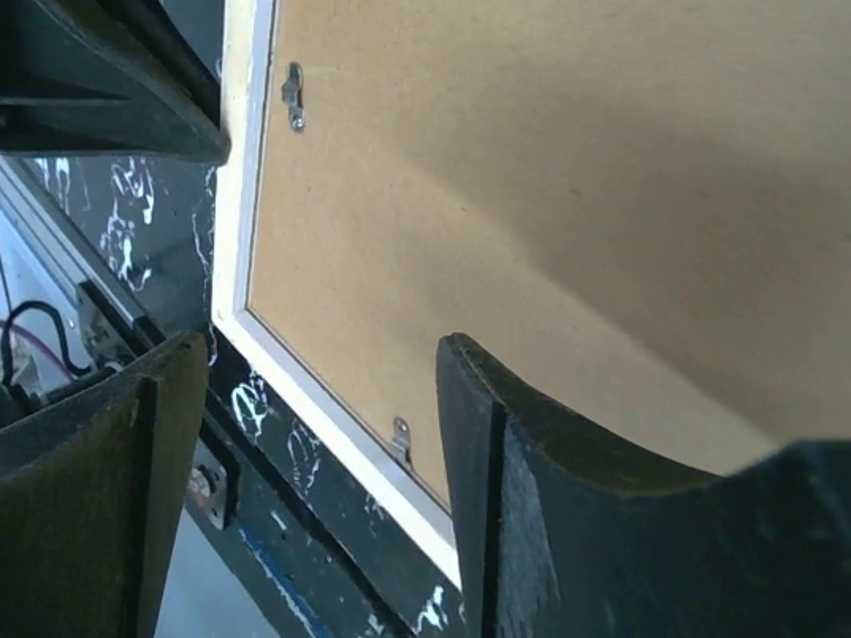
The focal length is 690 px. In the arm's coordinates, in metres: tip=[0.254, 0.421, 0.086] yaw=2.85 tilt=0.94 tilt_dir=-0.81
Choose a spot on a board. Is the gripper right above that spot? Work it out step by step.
Board: at (631, 116)
Spot straight below the gripper: (494, 265)
Offset right in the picture ≈ 0.029 m
Offset up in the picture ≈ 0.045 m
Picture right, in the arm's axes = (cos(yaw), sin(yaw)) = (cos(2.85), sin(2.85)) = (-0.958, 0.287)
Picture up, in the arm's axes = (-sin(yaw), cos(yaw)) = (-0.287, -0.958)
Move = offset right · picture right + offset up · picture up = 0.029 · (-0.958, 0.287) + 0.045 · (-0.287, -0.958) = (-0.041, -0.035) m
New position = tip + move = (0.254, 0.421) + (-0.041, -0.035) = (0.213, 0.386) m
Length of the move = √((-0.041)² + (-0.035)²) = 0.054 m
Lined up (within 0.02 m)? 0.054 ≥ 0.02, so no
